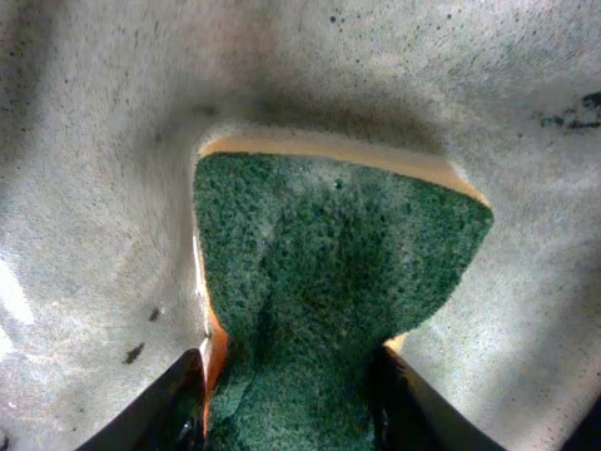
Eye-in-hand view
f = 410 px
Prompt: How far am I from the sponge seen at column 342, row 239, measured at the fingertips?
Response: 38 millimeters in a straight line.

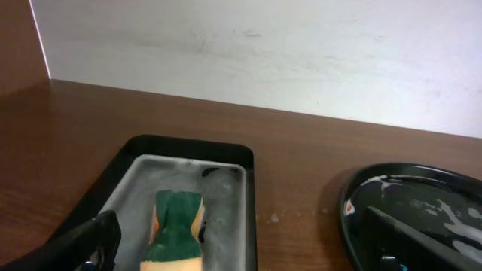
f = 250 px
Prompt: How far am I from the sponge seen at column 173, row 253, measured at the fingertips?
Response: 159 millimeters in a straight line.

